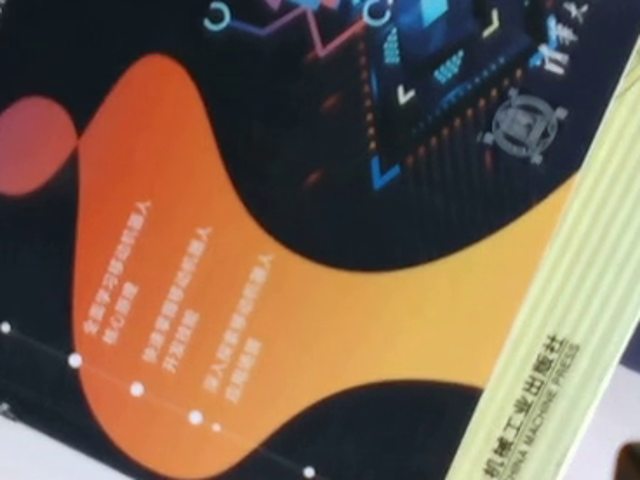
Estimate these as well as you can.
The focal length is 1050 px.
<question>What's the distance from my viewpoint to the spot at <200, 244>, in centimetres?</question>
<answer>About 24.0 centimetres from the camera.</answer>
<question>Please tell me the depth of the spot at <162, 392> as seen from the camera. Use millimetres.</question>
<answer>I'd estimate 240 millimetres.</answer>
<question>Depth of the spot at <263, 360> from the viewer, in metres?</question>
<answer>Around 0.236 metres.</answer>
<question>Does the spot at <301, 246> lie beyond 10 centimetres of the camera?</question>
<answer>yes</answer>
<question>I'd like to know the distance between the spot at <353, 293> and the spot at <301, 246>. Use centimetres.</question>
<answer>roughly 1.6 centimetres</answer>
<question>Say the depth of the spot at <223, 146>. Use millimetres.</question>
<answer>I'd estimate 242 millimetres.</answer>
